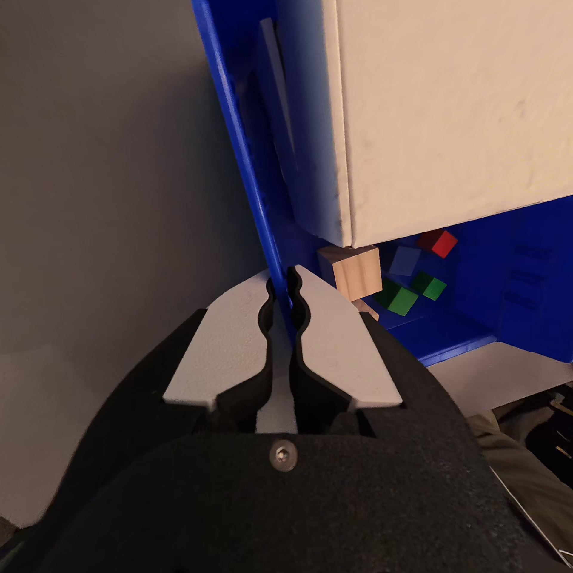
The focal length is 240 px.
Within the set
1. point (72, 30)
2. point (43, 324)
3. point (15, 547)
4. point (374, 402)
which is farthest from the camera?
point (15, 547)

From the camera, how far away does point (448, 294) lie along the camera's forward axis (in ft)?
0.853

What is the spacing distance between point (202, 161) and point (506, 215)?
251 mm

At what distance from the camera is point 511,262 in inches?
8.43

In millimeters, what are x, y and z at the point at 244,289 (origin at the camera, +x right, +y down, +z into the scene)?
(-19, 2, 106)

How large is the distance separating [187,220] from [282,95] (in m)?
0.109

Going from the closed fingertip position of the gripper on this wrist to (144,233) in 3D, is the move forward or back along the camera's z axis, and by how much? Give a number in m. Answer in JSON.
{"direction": "forward", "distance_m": 0.039}

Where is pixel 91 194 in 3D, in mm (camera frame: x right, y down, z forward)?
(-134, -64, 166)

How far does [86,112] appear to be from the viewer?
14.9cm

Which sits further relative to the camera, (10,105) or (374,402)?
(10,105)

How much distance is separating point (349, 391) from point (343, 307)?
38 millimetres

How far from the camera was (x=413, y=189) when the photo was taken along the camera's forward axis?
0.094 m

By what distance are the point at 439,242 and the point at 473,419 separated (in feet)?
1.396

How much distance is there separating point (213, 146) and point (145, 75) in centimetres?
5.2

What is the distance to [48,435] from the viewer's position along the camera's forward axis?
23.3 centimetres

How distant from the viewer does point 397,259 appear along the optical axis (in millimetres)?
206

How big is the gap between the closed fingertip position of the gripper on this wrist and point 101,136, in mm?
148

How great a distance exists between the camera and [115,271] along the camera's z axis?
18.8 centimetres

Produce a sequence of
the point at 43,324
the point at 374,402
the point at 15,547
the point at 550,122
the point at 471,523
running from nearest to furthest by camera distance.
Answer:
the point at 471,523 → the point at 374,402 → the point at 550,122 → the point at 43,324 → the point at 15,547

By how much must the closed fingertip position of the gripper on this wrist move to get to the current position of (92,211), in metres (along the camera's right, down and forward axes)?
(-0.136, -0.045, 0.026)

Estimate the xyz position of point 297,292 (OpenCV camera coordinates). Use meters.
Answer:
(0.005, 0.002, 0.105)

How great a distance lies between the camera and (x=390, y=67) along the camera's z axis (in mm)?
75

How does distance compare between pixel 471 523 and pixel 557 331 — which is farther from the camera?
pixel 557 331

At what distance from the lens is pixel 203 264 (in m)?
0.201

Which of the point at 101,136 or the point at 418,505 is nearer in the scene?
the point at 418,505

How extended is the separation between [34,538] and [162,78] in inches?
8.18

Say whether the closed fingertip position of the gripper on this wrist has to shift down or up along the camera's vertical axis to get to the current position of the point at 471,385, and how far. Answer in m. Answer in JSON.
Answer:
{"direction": "down", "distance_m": 0.155}
